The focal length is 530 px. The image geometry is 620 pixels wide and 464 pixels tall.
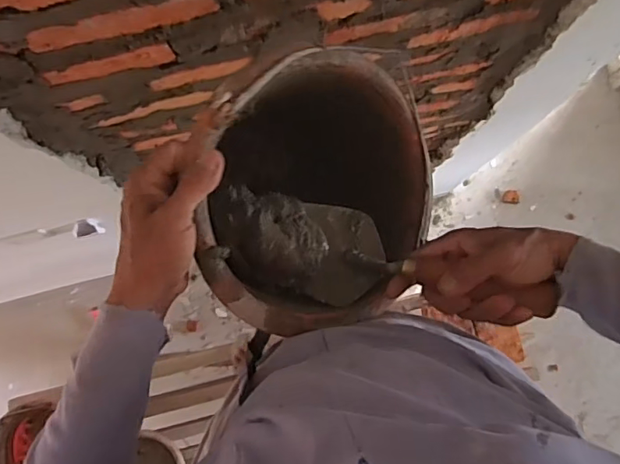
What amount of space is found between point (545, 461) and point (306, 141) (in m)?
0.396

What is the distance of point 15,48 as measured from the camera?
503 millimetres

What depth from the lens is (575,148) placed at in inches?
83.40

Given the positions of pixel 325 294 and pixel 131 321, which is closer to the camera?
pixel 131 321

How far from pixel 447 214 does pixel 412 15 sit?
1.633 meters

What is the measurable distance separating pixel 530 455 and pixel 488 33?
2.115ft

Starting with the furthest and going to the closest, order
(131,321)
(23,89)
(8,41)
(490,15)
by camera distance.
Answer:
1. (490,15)
2. (23,89)
3. (8,41)
4. (131,321)

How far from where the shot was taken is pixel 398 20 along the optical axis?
64.4 cm

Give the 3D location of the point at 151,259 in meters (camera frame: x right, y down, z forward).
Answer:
(-0.109, 0.019, 0.359)

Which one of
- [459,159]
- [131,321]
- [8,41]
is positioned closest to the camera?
[131,321]

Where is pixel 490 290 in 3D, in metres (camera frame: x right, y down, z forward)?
(0.149, 0.048, 0.436)

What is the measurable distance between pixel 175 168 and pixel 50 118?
1.147 ft

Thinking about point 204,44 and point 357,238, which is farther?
point 204,44

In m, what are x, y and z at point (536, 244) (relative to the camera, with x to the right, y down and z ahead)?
(0.185, 0.011, 0.433)

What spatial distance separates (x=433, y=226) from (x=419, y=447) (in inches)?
77.18

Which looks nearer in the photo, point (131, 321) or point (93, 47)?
point (131, 321)

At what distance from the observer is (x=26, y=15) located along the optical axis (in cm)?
46.4

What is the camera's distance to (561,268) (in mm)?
437

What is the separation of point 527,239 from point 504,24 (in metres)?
0.418

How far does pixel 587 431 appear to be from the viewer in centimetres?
207.7

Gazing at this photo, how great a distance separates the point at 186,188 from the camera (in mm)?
373

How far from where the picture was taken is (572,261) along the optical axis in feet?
1.416

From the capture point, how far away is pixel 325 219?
0.505 meters
